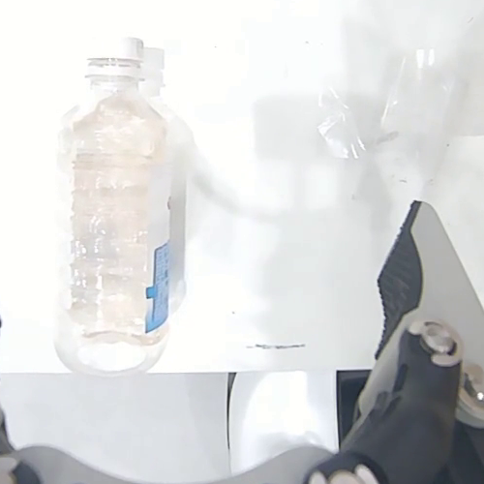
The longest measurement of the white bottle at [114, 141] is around 181 mm.
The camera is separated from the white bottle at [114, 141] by 252 mm.
